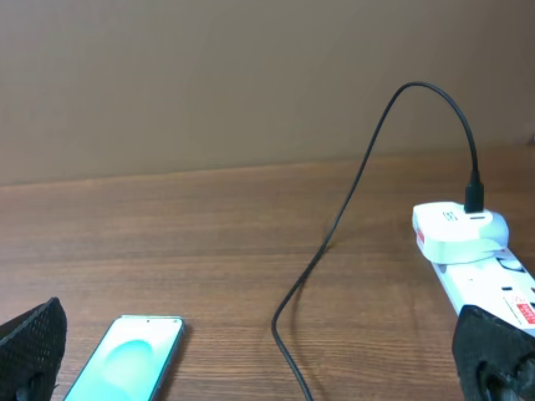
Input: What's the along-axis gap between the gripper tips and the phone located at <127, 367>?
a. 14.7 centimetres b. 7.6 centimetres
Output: a
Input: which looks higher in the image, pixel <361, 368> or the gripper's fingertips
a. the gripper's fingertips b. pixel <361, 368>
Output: a
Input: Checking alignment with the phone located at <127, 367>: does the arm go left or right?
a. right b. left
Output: b
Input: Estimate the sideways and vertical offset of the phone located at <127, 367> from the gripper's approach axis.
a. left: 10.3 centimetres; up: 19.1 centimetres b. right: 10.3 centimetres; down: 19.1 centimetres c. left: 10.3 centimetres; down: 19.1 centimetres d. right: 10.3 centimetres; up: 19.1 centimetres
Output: c
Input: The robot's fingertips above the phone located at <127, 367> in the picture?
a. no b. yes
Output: b
